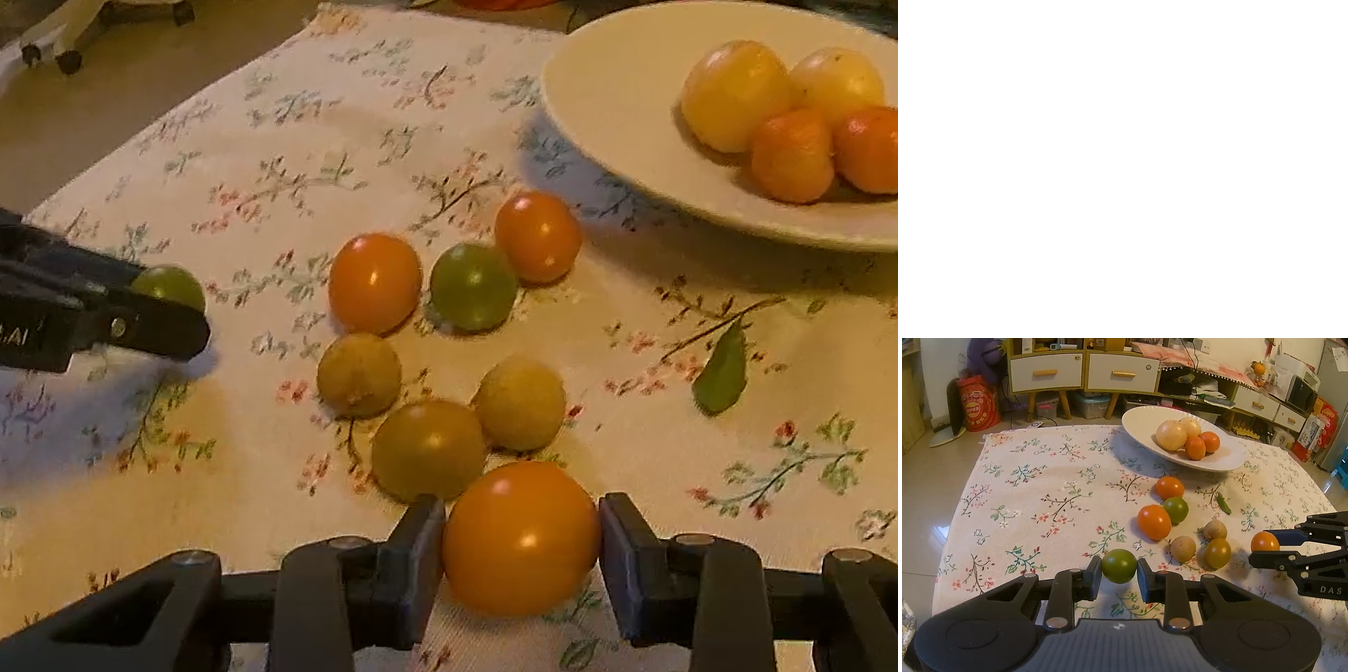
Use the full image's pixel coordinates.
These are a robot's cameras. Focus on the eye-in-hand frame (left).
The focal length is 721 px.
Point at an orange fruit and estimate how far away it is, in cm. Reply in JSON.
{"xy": [522, 539], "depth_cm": 12.9}
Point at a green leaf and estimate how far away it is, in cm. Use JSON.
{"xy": [723, 375], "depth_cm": 22.1}
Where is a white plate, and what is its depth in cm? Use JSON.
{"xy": [624, 76], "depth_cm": 31.4}
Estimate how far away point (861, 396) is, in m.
0.207
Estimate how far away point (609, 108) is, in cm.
29.3
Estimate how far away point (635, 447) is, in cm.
20.9
